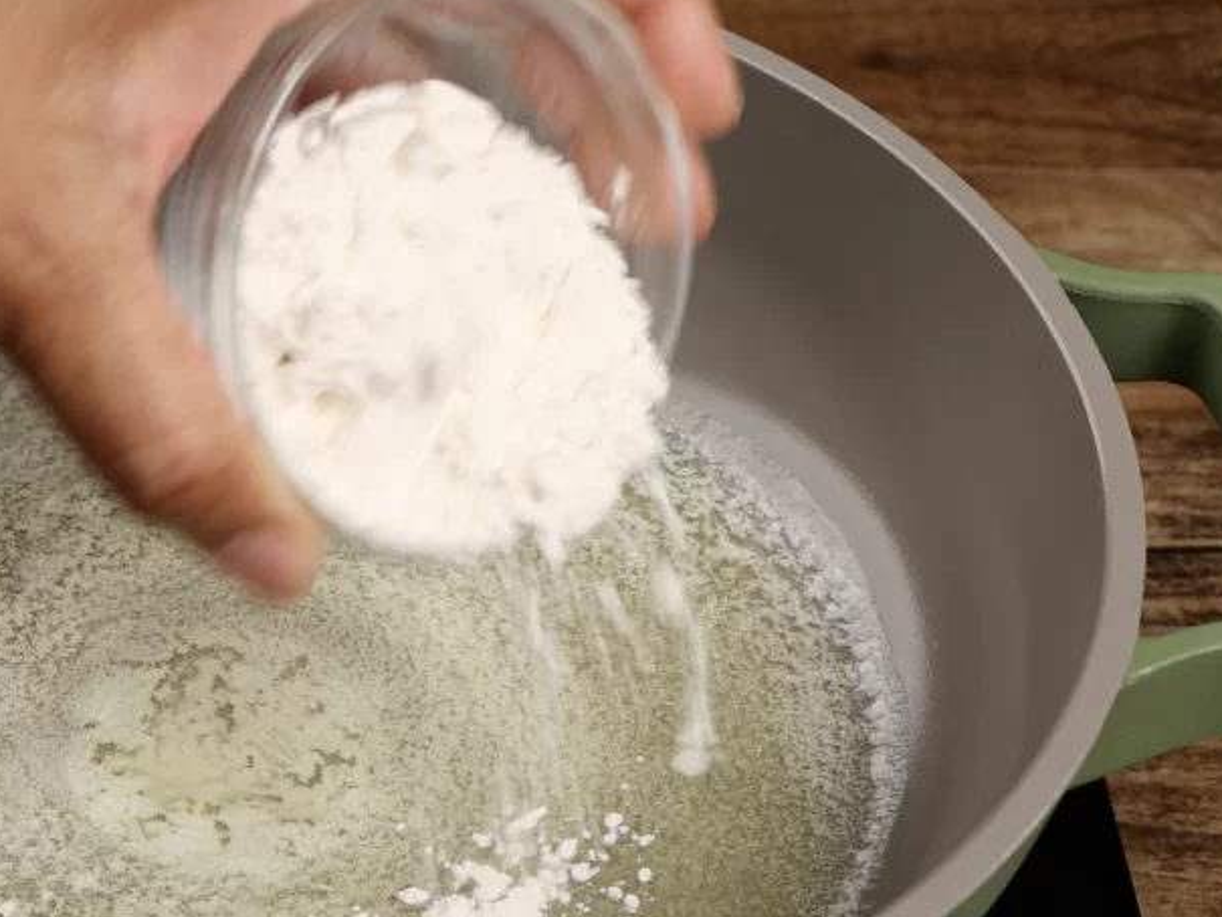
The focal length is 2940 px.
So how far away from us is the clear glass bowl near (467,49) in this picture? 19.6in
